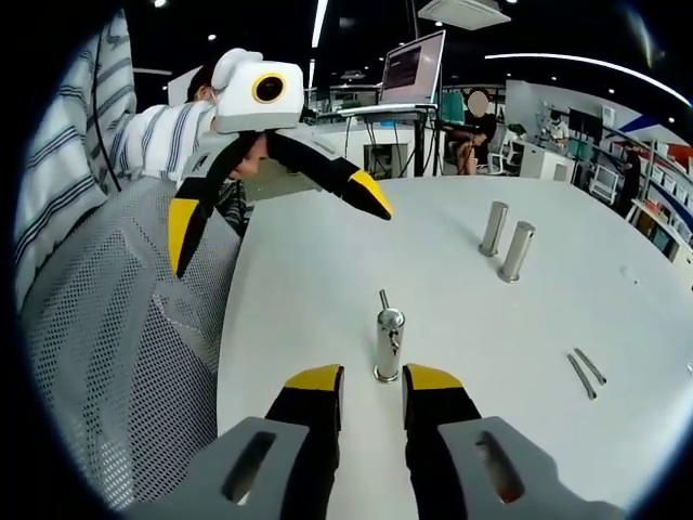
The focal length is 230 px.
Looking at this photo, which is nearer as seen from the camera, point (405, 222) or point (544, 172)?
point (405, 222)

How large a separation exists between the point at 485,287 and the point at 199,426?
29.2 centimetres

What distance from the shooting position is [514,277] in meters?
0.205

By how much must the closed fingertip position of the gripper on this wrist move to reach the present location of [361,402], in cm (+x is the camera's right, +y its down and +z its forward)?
(-0.4, 2.6, 0.3)

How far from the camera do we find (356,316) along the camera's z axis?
18.8 centimetres

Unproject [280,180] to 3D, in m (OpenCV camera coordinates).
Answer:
(-1.169, -1.242, 3.075)

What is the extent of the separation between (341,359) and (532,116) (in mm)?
5805

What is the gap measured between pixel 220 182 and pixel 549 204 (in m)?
0.623

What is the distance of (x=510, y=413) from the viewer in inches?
4.20

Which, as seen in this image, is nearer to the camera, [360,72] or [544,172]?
[544,172]

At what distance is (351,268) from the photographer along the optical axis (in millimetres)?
238

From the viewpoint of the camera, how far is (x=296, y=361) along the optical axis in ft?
0.507

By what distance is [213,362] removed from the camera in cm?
18.1

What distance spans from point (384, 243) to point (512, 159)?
362.0 centimetres

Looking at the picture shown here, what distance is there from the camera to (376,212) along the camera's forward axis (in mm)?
184

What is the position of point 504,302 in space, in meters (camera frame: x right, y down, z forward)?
(0.137, 0.036, 0.188)

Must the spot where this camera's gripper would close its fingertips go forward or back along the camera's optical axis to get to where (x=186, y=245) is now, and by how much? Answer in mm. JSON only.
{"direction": "back", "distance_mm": 26}

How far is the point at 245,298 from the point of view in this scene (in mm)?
208

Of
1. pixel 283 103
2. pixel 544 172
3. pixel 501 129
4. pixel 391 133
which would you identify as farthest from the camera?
pixel 544 172

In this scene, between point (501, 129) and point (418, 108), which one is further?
point (501, 129)

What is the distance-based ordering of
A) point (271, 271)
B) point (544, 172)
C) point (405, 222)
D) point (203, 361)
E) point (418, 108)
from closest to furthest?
point (203, 361)
point (271, 271)
point (405, 222)
point (418, 108)
point (544, 172)

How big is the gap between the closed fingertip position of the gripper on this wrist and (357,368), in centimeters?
2.7

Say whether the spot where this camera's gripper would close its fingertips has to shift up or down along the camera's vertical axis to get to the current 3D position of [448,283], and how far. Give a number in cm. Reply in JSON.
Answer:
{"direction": "up", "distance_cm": 4.4}

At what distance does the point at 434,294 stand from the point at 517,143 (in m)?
3.631

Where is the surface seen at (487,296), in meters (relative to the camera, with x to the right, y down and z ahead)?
(0.122, 0.030, 0.196)

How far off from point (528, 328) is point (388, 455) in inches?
6.16

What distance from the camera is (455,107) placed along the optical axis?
4.289 feet
